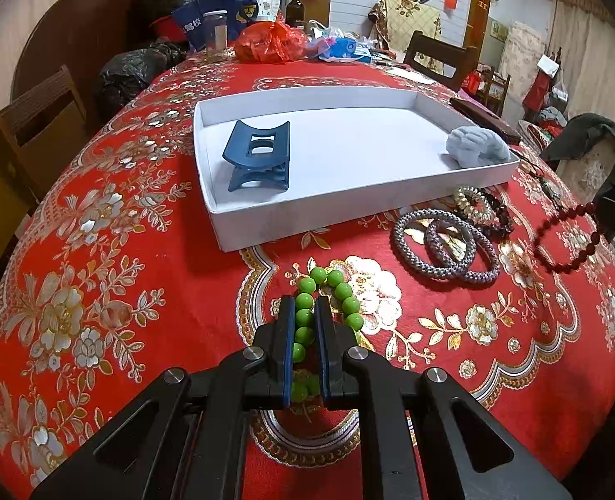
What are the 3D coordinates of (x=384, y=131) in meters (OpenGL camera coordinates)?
(0.093, 0.141, -0.274)

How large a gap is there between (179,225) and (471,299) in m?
0.204

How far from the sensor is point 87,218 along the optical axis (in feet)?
0.543

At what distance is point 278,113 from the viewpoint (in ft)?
0.942

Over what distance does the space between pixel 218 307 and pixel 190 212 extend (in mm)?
82

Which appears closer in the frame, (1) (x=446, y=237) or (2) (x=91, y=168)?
(1) (x=446, y=237)

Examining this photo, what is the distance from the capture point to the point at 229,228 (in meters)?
0.136

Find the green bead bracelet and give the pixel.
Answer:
(306, 317)

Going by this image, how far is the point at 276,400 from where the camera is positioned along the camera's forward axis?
0.066 meters

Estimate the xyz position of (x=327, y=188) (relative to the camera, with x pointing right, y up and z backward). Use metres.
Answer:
(0.016, 0.047, -0.193)

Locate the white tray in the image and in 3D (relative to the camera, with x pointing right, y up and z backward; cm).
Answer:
(306, 217), at (-0.1, 1.9, -15.3)

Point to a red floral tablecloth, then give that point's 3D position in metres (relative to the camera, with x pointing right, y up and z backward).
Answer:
(139, 263), at (-0.110, -0.009, -0.142)

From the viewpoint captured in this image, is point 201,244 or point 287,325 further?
point 201,244

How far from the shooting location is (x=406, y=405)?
63mm

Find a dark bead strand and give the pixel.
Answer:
(501, 213)

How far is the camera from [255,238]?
0.495 feet

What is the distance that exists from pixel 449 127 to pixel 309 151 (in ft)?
0.782

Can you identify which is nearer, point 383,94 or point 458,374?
point 458,374

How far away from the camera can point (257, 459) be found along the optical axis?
83mm

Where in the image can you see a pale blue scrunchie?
(478,144)

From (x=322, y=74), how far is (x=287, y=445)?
1.973 feet

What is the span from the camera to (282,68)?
19.75 inches
